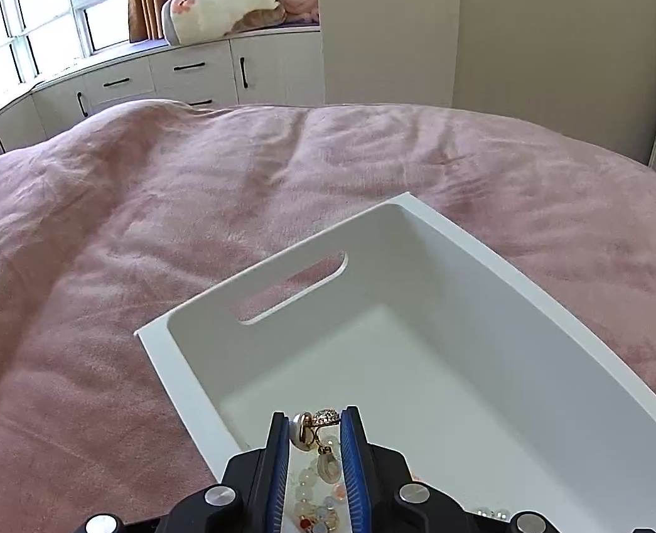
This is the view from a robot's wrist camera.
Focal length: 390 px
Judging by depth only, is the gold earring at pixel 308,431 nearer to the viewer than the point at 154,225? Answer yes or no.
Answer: Yes.
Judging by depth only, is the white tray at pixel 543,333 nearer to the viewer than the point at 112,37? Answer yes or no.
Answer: Yes.
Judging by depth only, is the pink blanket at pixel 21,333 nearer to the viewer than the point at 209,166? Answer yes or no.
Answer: Yes.
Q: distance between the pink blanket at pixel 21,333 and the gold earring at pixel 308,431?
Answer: 305 mm.
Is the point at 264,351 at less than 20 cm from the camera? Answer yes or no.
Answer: No.
